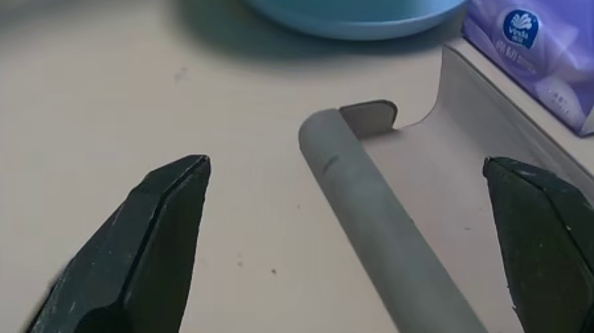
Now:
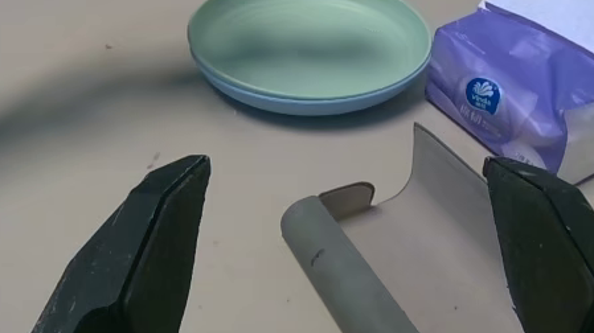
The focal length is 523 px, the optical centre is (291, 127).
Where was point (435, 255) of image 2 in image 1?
[453, 179]
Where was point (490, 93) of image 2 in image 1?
[528, 25]
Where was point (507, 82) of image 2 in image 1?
[547, 15]
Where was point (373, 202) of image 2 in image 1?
[395, 125]
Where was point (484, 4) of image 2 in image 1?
out of view
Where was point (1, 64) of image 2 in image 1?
out of view
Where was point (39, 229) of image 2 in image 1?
[65, 123]
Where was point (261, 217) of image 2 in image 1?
[280, 130]
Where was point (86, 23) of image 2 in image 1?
out of view
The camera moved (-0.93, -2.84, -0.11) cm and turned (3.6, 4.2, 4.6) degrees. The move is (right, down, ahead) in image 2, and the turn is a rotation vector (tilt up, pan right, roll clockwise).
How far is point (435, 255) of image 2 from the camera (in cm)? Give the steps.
Same point in image 1: (453, 179)
Lens distortion: small
Corrected for the turn = (453, 179) rotated by (-3.6, -4.2, -4.6) degrees = (418, 200)
Disparity in y = 200 − 255 = -55 px
Pixels from centre = 200 − 127 = 73 px
Depth = (focal length × move down − pixels from centre × move ahead) / disparity = (523 × (-2.84) − 73 × (-0.11)) / (-55) = (-1485.32 − (-8.03)) / (-55) = -1477.29 / (-55) = 26.9 cm
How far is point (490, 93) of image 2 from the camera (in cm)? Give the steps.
Same point in image 1: (528, 25)
Lens distortion: small
Corrected for the turn = (528, 25) rotated by (-3.6, -4.2, -4.6) degrees = (474, 45)
Disparity in y = 45 − 93 = -48 px
Pixels from centre = 45 − 127 = -82 px
Depth = (focal length × move down − pixels from centre × move ahead) / disparity = (523 × (-2.84) − (-82) × (-0.11)) / (-48) = (-1485.32 − 9.02) / (-48) = -1494.34 / (-48) = 31.1 cm
